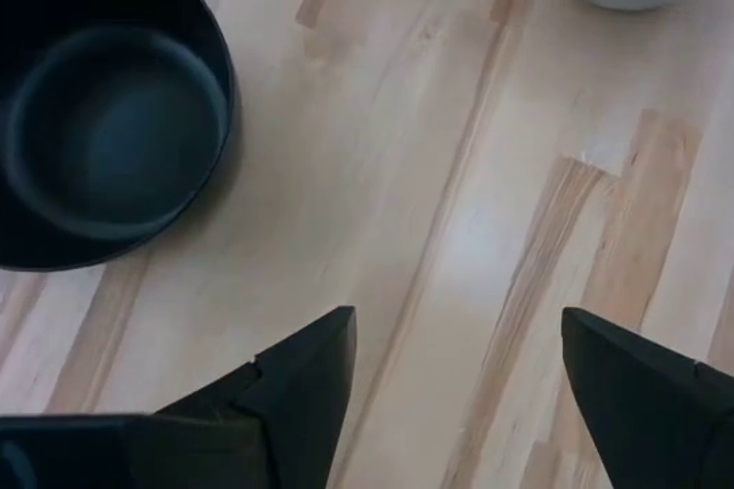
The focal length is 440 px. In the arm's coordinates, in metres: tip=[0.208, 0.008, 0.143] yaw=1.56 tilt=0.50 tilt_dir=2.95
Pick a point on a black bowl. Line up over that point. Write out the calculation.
Black bowl: at (109, 93)
Going straight down, the gripper lands at: (411, 317)
Error right in the picture ≈ -0.187 m
Error up in the picture ≈ 0.138 m
Picture right, in the arm's axes = (cos(yaw), sin(yaw)) = (cos(1.56), sin(1.56)) = (0.011, 1.000)
Picture up, in the arm's axes = (-sin(yaw), cos(yaw)) = (-1.000, 0.011)
Move = error right × picture right + error up × picture up = -0.187 × (0.011, 1.000) + 0.138 × (-1.000, 0.011) = (-0.140, -0.185) m
Goal = tip + move = (0.208, 0.008) + (-0.140, -0.185) = (0.068, -0.177) m
Length of the move = √((-0.140)² + (-0.185)²) = 0.232 m
Lined up already (within 0.02 m)? 0.232 ≥ 0.02, so no
